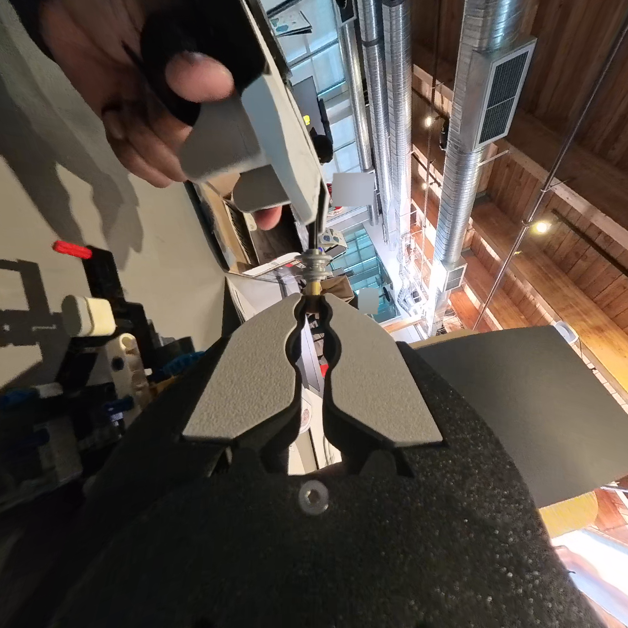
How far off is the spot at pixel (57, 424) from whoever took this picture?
10.1cm.

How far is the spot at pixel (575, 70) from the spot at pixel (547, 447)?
344.9cm.

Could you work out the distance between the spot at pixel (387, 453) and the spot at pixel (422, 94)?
603.6cm.

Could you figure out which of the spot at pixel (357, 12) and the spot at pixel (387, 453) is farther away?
The spot at pixel (357, 12).

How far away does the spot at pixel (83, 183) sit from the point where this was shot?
16.8cm.

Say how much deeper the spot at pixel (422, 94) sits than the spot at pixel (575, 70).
219.7cm.

